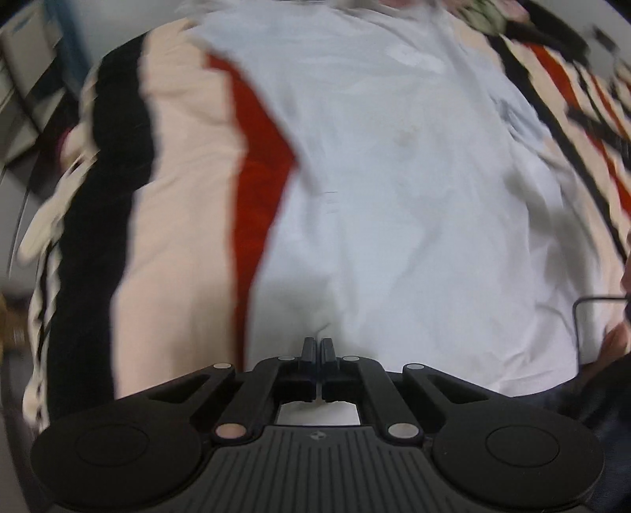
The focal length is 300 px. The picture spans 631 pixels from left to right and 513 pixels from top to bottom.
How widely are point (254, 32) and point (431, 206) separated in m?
0.41

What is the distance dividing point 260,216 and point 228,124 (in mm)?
139

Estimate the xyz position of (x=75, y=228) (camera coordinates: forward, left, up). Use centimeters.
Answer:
(24.0, 27.1, 5.1)

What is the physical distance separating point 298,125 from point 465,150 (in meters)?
0.21

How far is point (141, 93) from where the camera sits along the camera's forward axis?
0.31 meters

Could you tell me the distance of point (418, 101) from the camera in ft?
1.13

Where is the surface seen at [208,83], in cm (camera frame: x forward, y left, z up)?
(32.3, 15.3, 26.5)

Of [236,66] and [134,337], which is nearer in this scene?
[134,337]

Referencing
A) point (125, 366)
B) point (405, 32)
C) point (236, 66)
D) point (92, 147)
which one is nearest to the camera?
point (125, 366)

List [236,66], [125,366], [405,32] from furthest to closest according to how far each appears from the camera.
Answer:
[405,32] → [236,66] → [125,366]

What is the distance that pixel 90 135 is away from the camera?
0.28 meters

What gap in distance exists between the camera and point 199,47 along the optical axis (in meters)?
0.34

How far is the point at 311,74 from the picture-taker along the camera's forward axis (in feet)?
1.11

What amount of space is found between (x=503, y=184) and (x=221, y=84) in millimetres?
400

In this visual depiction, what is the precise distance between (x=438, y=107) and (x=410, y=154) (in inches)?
4.71

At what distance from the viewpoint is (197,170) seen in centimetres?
29.3

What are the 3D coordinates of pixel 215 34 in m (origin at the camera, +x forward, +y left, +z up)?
(0.367, 0.185, 0.427)

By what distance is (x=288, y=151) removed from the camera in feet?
0.97

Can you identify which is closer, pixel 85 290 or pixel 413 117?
pixel 85 290

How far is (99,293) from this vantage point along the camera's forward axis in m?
0.24

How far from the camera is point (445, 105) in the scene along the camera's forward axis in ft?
1.14

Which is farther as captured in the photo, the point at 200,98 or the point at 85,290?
the point at 200,98

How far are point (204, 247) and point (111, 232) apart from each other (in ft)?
0.36
